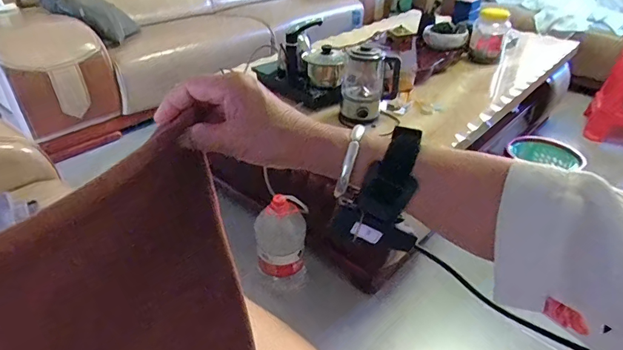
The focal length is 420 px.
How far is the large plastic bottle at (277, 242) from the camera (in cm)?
135.4
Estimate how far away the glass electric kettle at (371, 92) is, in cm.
143.4
